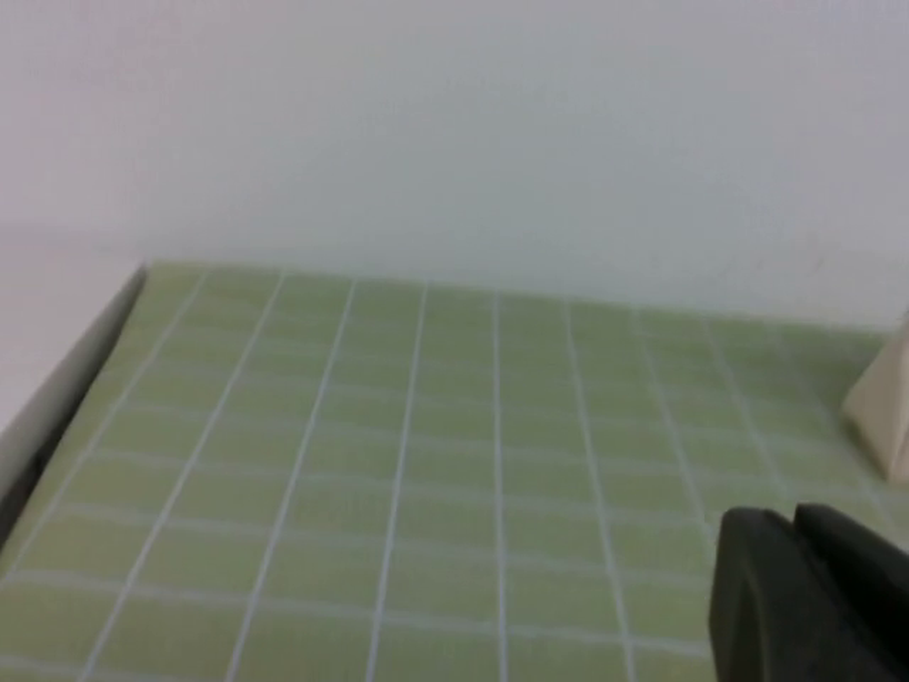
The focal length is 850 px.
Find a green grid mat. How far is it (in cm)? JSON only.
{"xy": [425, 468], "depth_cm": 43.1}
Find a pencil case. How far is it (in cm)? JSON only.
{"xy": [884, 404], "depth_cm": 48.6}
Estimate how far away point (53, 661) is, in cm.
30.5
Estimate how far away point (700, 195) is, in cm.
60.0
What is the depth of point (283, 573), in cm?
35.6
